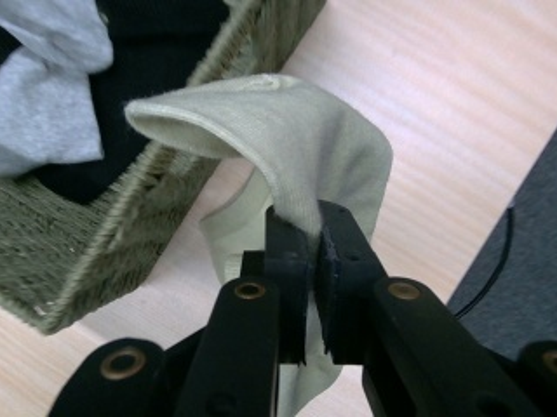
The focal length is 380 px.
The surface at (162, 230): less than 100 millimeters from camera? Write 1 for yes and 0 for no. 0
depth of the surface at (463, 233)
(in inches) 10.9 inches
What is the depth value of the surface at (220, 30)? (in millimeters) 262 millimeters
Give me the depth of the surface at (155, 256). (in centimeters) 27.0 centimeters
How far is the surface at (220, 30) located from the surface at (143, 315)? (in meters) 0.215 meters
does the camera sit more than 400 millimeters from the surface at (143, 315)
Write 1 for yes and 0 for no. 0
